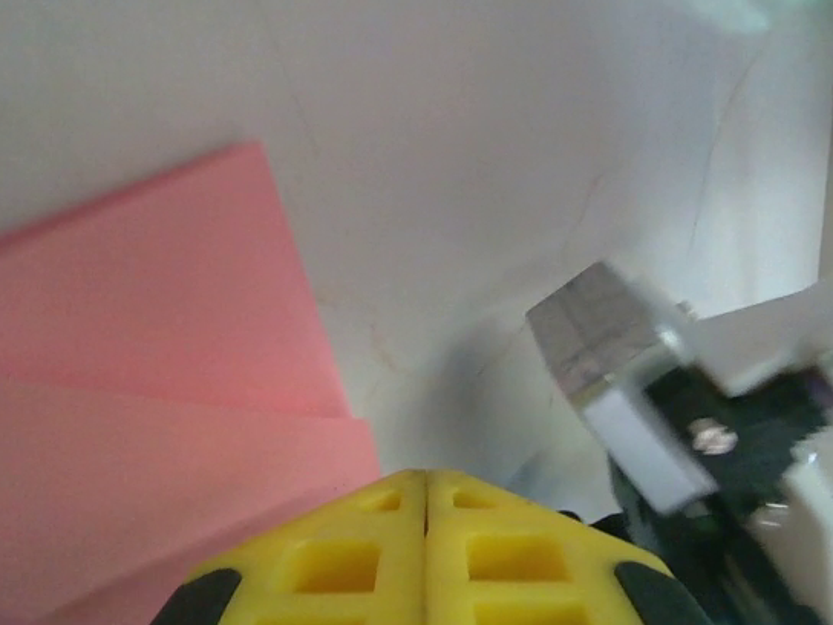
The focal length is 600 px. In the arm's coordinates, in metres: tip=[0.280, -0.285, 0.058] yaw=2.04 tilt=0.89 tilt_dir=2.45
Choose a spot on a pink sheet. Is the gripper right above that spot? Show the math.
Pink sheet: at (166, 290)
Spot straight below the gripper: (272, 435)
Offset right in the picture ≈ -0.019 m
Offset up in the picture ≈ 0.032 m
Picture right, in the arm's axes = (cos(yaw), sin(yaw)) = (cos(2.04), sin(2.04)) = (-0.452, 0.892)
Picture up, in the arm's axes = (-sin(yaw), cos(yaw)) = (-0.892, -0.452)
Move = offset right × picture right + offset up × picture up = -0.019 × (-0.452, 0.892) + 0.032 × (-0.892, -0.452) = (-0.020, -0.031) m
Target = tip + move = (0.280, -0.285) + (-0.020, -0.031) = (0.260, -0.316) m
Distance to move = √((-0.020)² + (-0.031)²) = 0.037 m
Lined up (within 0.02 m)? 0.037 ≥ 0.02, so no
